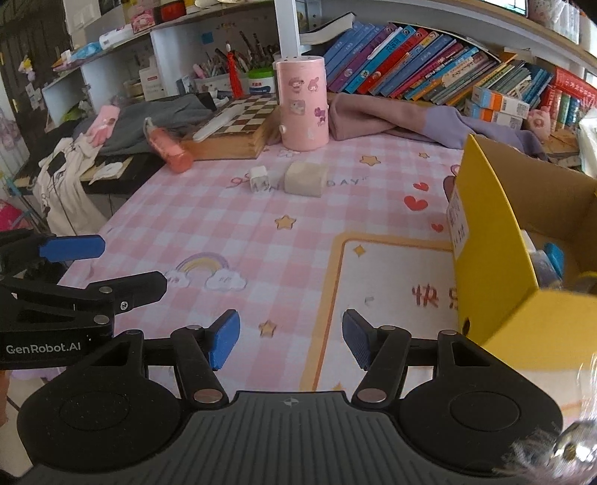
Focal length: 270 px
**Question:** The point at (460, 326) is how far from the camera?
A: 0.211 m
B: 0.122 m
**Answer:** A: 0.211 m

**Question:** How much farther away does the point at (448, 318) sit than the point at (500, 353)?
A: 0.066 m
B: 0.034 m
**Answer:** A: 0.066 m

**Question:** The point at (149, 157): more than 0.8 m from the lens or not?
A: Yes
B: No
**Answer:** B: No

